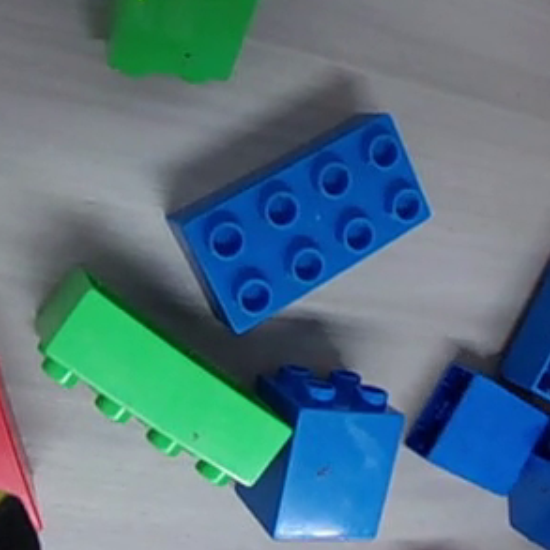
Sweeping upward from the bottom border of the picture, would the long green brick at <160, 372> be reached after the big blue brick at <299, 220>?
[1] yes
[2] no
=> 2
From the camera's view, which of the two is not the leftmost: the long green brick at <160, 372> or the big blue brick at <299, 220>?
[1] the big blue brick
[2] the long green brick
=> 1
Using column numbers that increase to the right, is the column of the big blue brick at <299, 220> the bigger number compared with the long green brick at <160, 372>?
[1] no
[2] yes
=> 2
